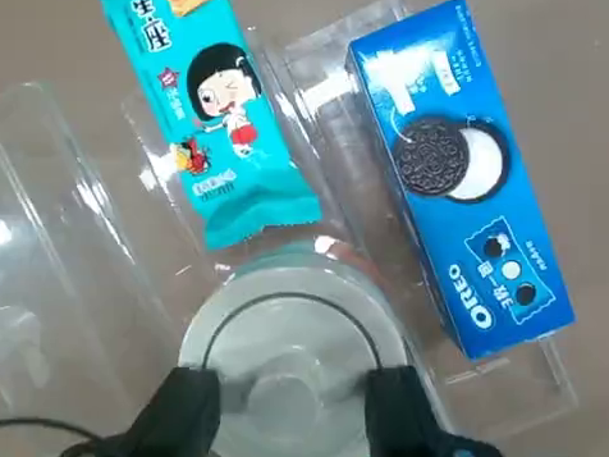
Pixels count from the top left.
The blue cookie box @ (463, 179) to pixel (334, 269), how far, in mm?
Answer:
approx. 109 mm
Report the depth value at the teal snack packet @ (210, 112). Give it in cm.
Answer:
approx. 20.4 cm
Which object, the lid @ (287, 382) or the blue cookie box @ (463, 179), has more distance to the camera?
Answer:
the blue cookie box
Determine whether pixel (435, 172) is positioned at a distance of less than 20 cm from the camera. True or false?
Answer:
false
